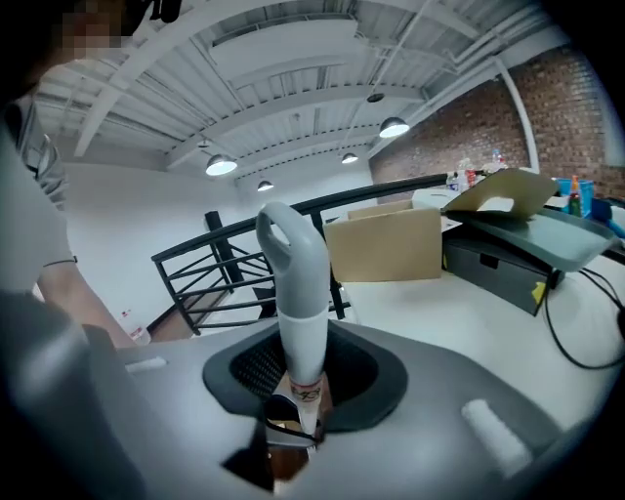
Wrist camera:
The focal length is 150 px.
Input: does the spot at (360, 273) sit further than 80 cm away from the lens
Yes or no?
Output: No
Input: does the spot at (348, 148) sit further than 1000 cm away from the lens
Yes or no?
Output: No
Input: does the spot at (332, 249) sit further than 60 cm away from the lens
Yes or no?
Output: No
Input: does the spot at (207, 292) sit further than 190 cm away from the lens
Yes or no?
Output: No
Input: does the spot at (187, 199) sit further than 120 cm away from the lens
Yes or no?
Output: Yes
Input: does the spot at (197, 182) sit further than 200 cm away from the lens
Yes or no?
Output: Yes
